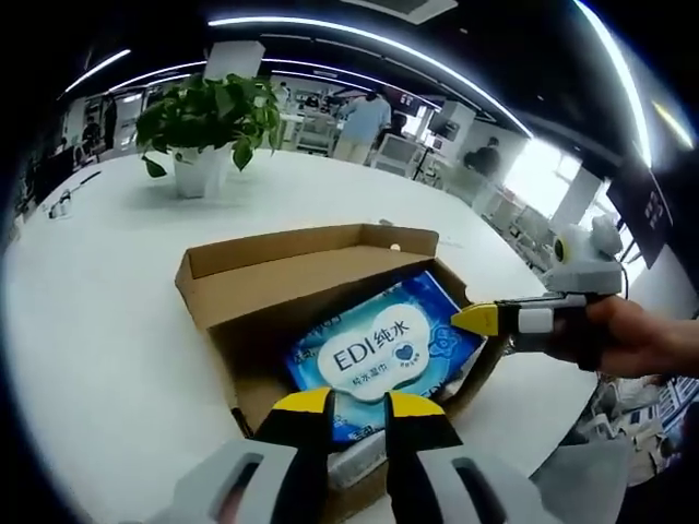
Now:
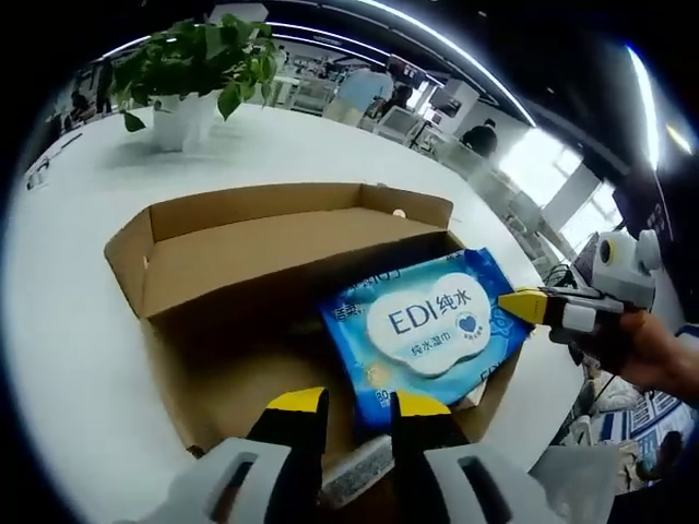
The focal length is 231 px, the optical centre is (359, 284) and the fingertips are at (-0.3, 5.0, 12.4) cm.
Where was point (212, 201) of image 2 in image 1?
[240, 246]
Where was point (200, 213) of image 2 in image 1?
[230, 256]
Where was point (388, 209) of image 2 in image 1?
[386, 244]
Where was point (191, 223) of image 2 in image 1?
[224, 264]
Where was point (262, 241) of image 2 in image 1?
[284, 278]
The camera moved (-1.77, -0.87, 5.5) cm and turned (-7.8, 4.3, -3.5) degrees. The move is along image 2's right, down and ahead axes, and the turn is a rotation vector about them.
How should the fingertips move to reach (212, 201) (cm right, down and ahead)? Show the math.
Same point in image 1: (240, 246)
Lens distortion: too large to triangulate
Estimated depth ≈ 19.4 cm
Right of the camera ≈ -15.5 cm
Down from the camera ≈ -8.7 cm
Offset = (right, down, depth) - fingertips = (-15.5, -8.7, 19.4) - (-0.3, 5.0, 12.4) = (-15.2, -13.7, 7.0) cm
Between the fingers? no
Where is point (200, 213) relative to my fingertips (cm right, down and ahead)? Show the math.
Same point in image 1: (230, 256)
Lens distortion: too large to triangulate
Estimated depth ≈ 19.0 cm
Right of the camera ≈ -16.7 cm
Down from the camera ≈ -7.4 cm
Offset = (right, down, depth) - fingertips = (-16.7, -7.4, 19.0) - (-0.3, 5.0, 12.4) = (-16.4, -12.4, 6.6) cm
Between the fingers? no
